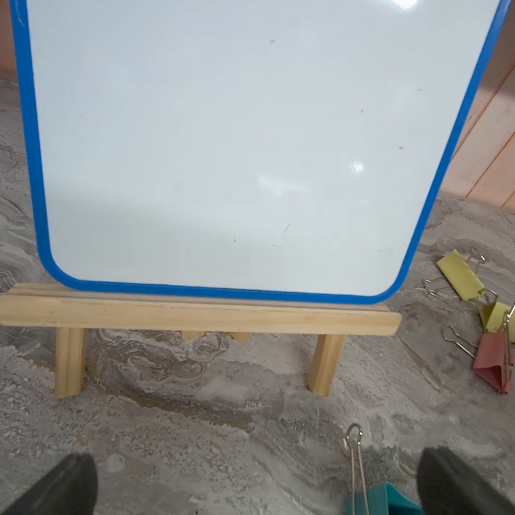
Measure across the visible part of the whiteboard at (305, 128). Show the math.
Physical size ≈ 20.7 cm
Opposite edges: (24, 128), (460, 128)
Size in the image = 460 - 24 = 436 px
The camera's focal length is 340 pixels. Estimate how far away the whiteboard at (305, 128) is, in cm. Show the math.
Depth = focal length * physical size / size in the image = 340 * 20.7 / 436 = 16.1 cm
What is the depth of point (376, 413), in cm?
26.8
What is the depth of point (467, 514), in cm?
6.6
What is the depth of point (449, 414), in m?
0.28
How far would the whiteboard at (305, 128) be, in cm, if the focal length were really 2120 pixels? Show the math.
Depth = focal length * physical size / size in the image = 2120 * 20.7 / 436 = 100.7 cm
